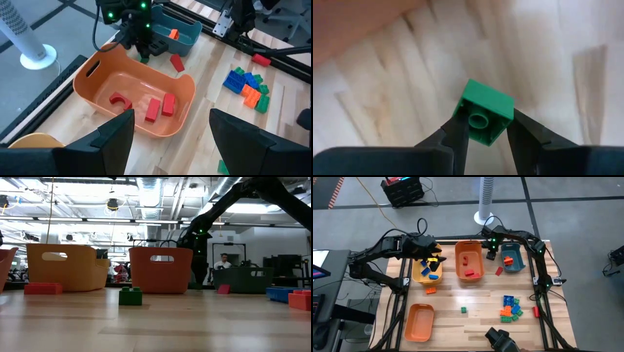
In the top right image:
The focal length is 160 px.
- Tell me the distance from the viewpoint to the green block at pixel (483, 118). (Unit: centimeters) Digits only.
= 9.7
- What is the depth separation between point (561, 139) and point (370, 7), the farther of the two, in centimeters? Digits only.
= 4.7
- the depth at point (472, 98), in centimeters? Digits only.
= 8.6
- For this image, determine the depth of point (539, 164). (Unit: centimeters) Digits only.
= 6.1
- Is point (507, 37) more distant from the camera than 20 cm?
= No.
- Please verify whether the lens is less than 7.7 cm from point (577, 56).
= No.
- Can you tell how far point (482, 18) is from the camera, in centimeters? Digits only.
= 10.2
